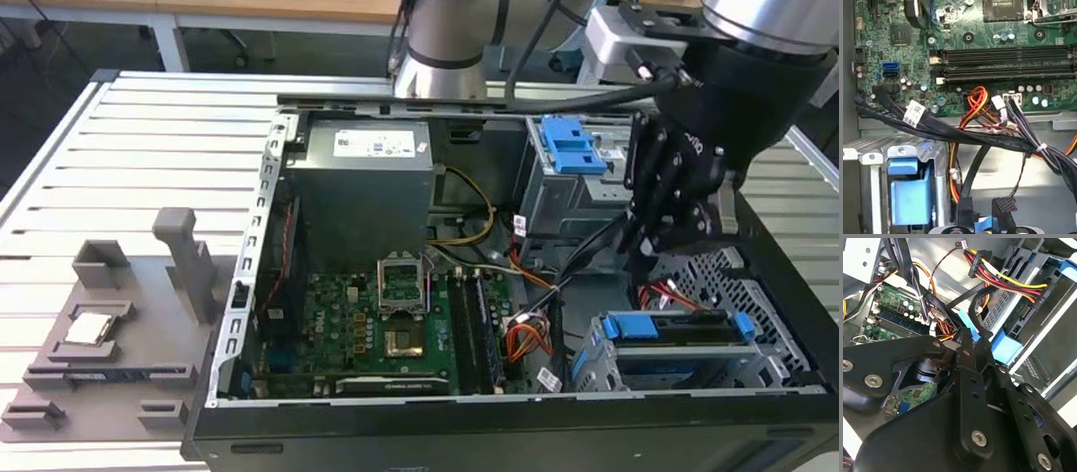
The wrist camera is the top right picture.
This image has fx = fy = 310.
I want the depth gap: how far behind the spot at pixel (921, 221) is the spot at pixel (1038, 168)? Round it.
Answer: 0.15 m
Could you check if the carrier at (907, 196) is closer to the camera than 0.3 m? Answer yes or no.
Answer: Yes
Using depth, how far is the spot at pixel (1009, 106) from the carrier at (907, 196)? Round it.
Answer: 0.14 m
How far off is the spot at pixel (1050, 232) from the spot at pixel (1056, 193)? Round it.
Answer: 0.04 m
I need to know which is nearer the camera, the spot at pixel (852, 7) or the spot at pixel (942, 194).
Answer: The spot at pixel (942, 194)
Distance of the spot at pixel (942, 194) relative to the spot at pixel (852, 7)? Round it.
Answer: 0.23 m
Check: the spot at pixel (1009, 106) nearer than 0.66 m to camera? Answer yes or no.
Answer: Yes
